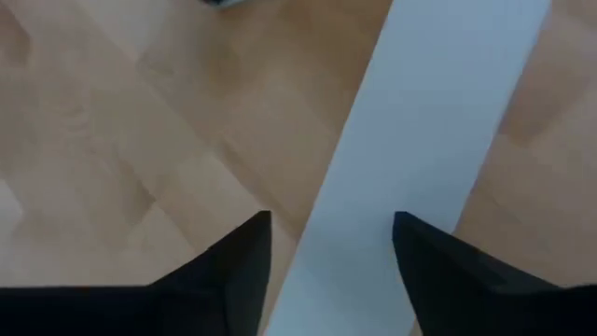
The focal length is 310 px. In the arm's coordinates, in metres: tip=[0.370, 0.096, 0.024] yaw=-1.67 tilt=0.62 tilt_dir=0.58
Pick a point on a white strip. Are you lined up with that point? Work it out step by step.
White strip: at (454, 45)
Where the gripper would land if lowered vertically: (342, 218)
Offset right in the image ≈ 0.045 m
Offset up in the image ≈ 0.068 m
Image right, in the arm's axes = (cos(yaw), sin(yaw)) = (cos(-1.67), sin(-1.67)) = (-0.099, -0.995)
Image up, in the arm's axes = (-sin(yaw), cos(yaw)) = (0.995, -0.099)
Move = offset right · image right + offset up · image up = 0.045 · (-0.099, -0.995) + 0.068 · (0.995, -0.099) = (0.063, -0.052) m
Goal = tip + move = (0.370, 0.096) + (0.063, -0.052) = (0.433, 0.044) m
Distance to move = √(0.063² + (-0.052)²) = 0.082 m
Lined up (within 0.02 m)? 0.082 ≥ 0.02, so no
